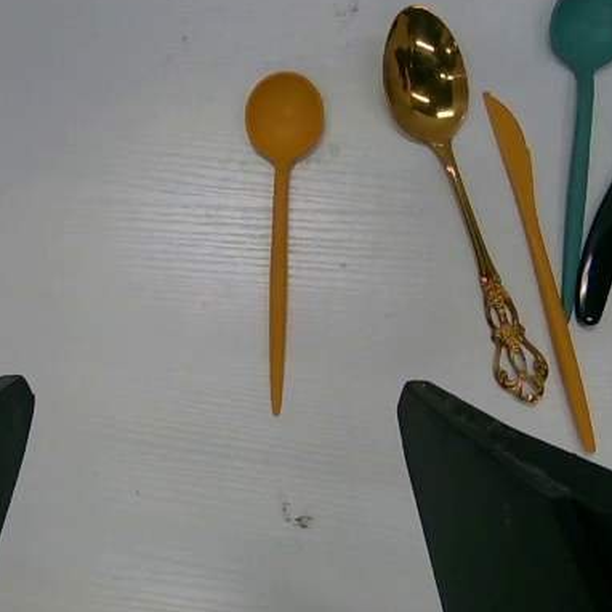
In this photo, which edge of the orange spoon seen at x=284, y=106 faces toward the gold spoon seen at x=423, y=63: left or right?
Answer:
right
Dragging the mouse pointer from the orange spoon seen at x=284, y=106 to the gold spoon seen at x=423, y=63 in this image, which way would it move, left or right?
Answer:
right
